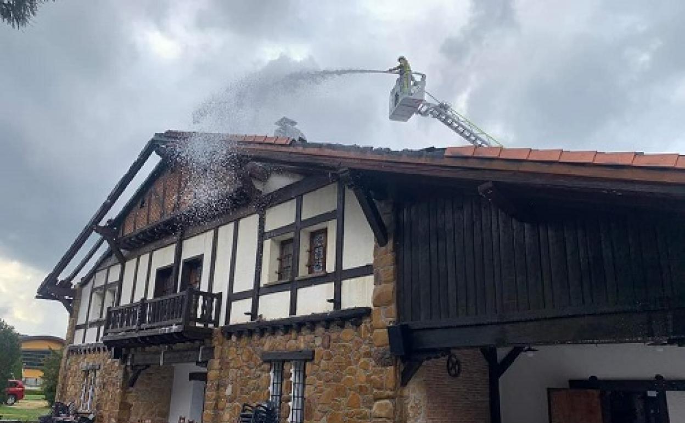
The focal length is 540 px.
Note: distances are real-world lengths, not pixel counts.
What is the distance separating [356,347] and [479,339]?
6.93 feet

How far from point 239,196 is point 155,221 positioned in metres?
3.81

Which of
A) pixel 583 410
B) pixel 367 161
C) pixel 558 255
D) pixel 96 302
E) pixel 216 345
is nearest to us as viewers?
pixel 558 255

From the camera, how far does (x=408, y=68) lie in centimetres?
2447

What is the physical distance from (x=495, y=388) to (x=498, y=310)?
123 inches

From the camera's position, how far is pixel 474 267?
666 centimetres

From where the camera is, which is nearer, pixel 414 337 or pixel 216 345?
pixel 414 337

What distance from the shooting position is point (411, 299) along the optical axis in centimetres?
740

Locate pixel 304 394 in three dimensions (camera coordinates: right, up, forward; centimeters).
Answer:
(-60, -293, 864)

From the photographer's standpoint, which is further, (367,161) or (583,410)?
(583,410)

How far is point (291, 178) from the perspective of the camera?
10141 millimetres

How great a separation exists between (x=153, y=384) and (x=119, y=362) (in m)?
1.05

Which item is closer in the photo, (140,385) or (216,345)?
(216,345)

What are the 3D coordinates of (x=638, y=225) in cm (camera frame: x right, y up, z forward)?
(289, -14, 526)

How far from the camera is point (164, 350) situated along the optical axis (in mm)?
12273

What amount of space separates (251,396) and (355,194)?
4342 mm

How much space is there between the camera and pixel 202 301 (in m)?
11.2

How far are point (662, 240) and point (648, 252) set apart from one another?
17 cm

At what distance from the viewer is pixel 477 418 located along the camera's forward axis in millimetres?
8477

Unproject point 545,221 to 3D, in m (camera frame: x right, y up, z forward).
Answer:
(2.27, -0.11, 6.02)

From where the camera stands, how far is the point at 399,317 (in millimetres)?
7465

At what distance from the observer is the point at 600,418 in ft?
28.3

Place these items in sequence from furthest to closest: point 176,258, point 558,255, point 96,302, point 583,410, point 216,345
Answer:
1. point 96,302
2. point 176,258
3. point 216,345
4. point 583,410
5. point 558,255
